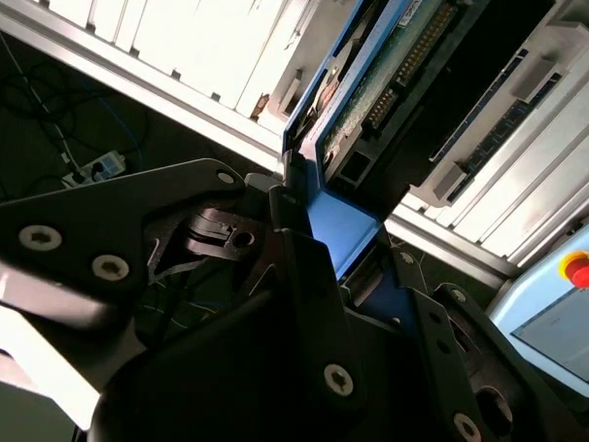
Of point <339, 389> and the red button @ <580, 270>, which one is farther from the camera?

red button @ <580, 270>

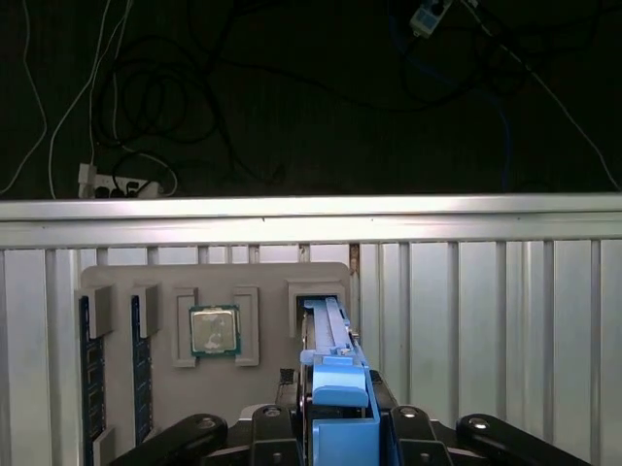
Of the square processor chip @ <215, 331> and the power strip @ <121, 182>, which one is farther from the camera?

power strip

